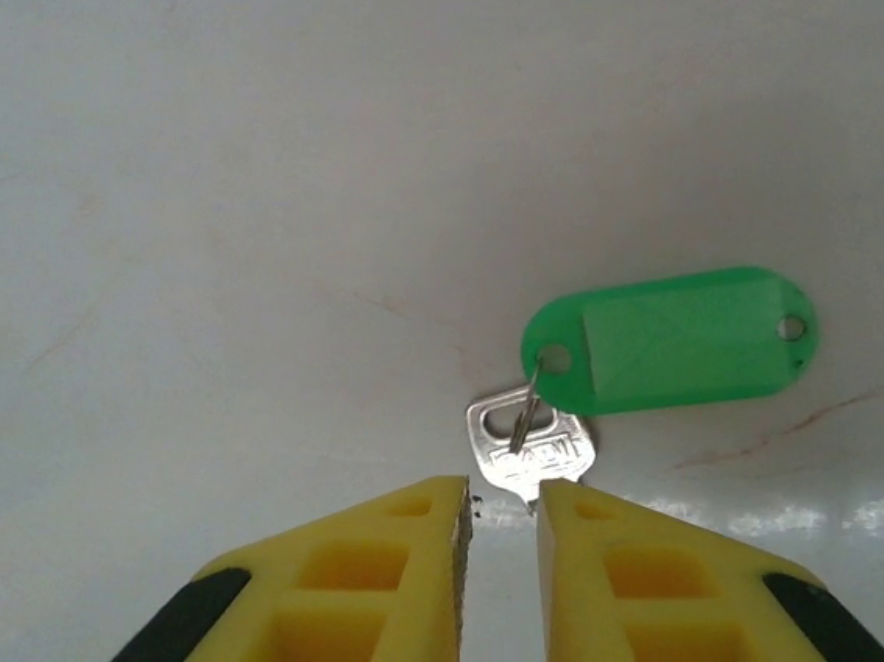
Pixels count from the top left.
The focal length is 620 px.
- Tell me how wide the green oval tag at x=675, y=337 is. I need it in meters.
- 0.022 m.
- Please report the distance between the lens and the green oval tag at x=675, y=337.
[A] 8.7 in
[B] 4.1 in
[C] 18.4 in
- [B] 4.1 in
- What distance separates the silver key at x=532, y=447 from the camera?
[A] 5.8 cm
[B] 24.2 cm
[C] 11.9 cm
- [C] 11.9 cm
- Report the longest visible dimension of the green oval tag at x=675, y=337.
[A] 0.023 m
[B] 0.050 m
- [B] 0.050 m
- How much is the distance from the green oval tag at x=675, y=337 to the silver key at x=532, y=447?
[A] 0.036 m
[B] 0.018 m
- [A] 0.036 m
